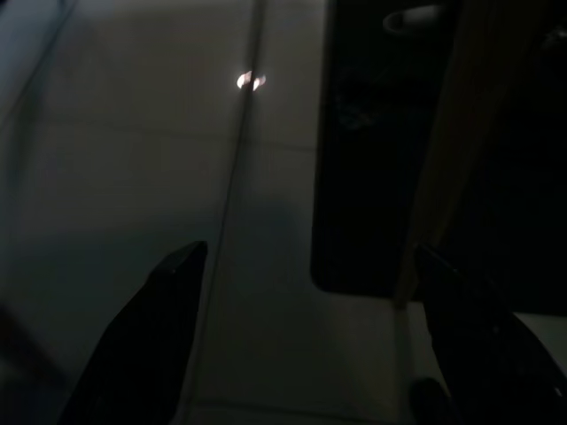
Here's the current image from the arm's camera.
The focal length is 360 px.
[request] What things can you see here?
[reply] I can see a tiled floor with a small bright reflection, a dark mat, a brown wooden post, a pale rounded object near the top, and two dark gripper fingers.
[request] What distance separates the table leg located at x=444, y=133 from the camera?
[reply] Roughly 13.0 inches.
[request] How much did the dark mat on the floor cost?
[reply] Can't tell from the photo.
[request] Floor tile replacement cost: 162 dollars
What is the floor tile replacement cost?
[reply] The floor tile replacement cost is 162 dollars.
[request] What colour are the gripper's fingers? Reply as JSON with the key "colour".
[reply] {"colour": "black"}
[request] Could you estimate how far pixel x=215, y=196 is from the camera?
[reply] It's about 32.9 inches away.
